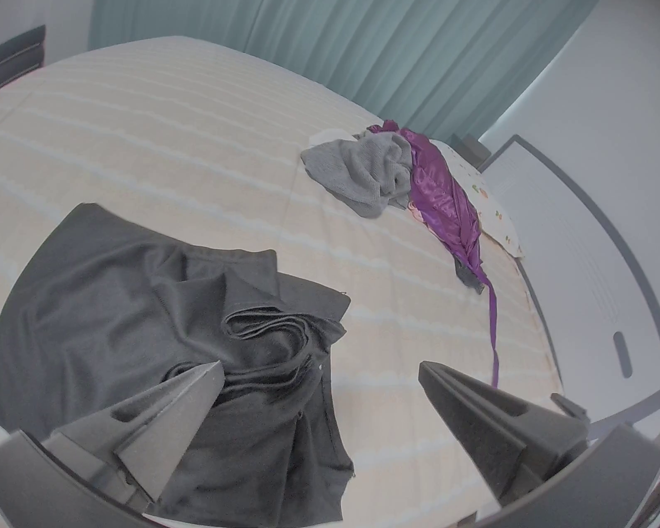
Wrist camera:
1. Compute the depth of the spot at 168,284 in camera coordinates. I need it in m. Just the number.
0.138
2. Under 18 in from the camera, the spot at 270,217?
Yep.
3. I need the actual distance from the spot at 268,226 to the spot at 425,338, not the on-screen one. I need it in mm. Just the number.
250
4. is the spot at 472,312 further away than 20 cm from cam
Yep.
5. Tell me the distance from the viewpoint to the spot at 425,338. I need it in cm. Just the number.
27.2
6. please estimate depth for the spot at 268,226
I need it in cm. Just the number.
24.3
